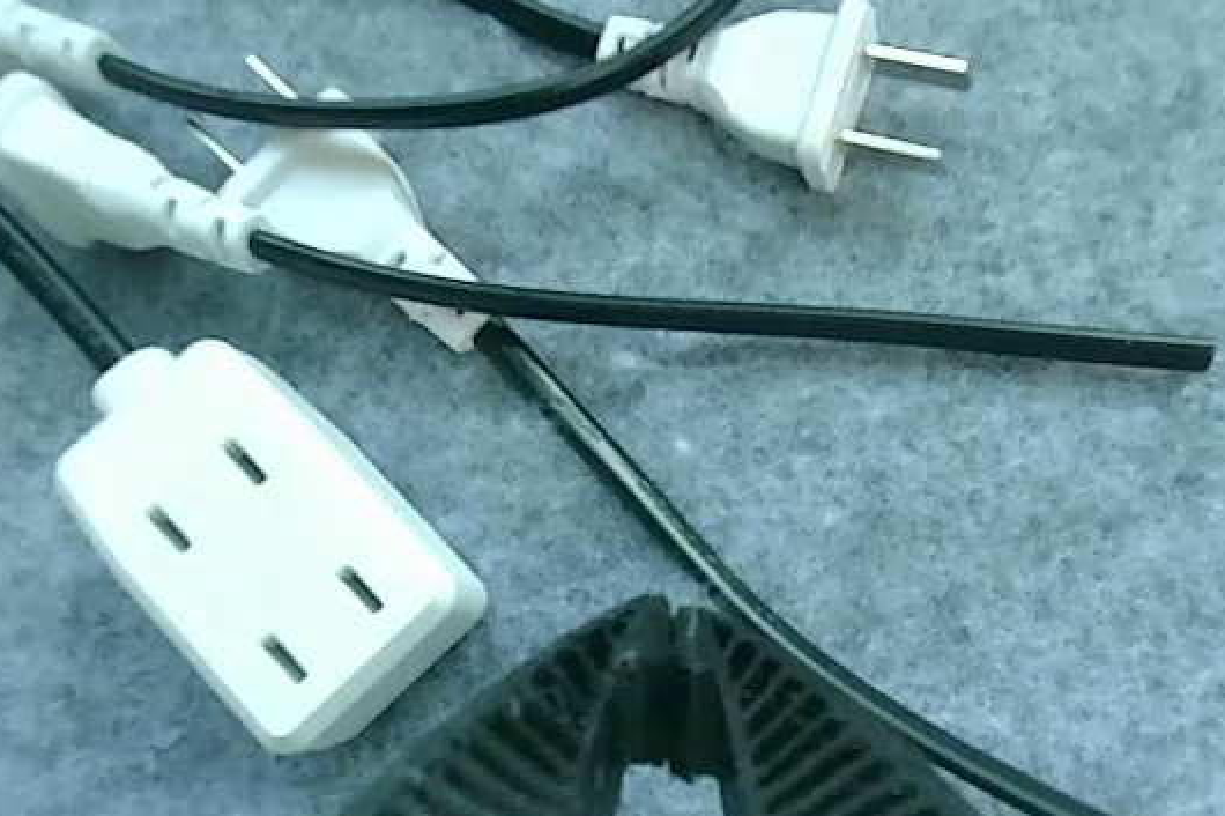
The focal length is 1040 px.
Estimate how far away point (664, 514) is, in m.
0.137
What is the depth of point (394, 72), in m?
0.150
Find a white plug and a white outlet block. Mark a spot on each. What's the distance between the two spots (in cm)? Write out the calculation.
White plug: pixel (782, 86), depth: about 13.5 cm
White outlet block: pixel (262, 551), depth: about 12.5 cm
Offset across the image: about 8.6 cm
Depth offset = 13.5 - 12.5 = 1.0 cm
Distance = sqrt(offset across the image^2 + depth offset^2) = sqrt(8.6^2 + 1.0^2) = 8.7 cm
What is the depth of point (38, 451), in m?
0.144
